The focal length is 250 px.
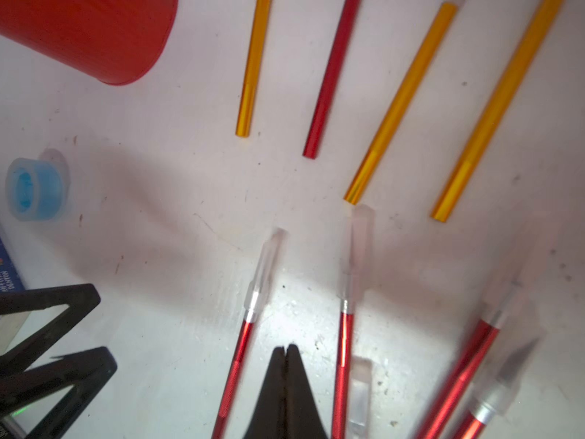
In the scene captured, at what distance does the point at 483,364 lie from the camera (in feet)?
0.39

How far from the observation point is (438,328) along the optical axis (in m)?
0.12

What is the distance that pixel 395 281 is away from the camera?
5.11 inches

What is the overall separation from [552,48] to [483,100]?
0.096 ft

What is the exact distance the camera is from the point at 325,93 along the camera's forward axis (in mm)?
131

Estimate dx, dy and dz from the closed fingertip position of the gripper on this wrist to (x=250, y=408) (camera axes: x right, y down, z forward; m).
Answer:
(-0.026, 0.065, 0.066)

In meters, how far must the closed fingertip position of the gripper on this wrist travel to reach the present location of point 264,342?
0.07

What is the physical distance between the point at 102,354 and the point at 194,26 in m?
0.19

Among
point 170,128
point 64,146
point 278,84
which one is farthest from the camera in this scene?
point 64,146

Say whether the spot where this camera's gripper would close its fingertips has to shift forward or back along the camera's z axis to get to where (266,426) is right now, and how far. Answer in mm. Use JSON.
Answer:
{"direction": "back", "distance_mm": 35}

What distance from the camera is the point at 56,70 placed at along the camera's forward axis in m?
0.21

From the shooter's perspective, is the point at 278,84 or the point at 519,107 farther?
the point at 278,84

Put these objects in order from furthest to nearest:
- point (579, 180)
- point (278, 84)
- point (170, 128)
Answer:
point (170, 128) → point (278, 84) → point (579, 180)

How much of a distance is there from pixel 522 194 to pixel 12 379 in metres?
0.23

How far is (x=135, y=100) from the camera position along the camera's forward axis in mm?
182

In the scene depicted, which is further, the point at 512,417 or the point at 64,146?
the point at 64,146

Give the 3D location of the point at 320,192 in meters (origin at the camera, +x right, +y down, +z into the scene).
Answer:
(0.016, -0.014, 0.140)

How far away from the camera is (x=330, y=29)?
0.14 metres

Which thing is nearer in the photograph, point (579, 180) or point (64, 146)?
point (579, 180)

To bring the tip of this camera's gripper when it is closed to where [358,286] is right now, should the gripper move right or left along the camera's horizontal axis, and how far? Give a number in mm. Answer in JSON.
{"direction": "right", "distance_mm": 37}

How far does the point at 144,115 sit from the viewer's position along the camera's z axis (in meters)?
0.18

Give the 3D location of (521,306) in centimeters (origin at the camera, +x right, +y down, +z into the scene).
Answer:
(10.3, 3.6, 11.3)

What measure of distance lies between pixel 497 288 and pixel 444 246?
0.090 ft

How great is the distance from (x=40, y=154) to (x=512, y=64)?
0.35m

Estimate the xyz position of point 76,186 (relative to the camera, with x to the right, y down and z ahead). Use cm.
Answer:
(-18.6, -2.7, 20.8)

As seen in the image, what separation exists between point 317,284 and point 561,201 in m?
0.12

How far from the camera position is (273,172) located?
149mm
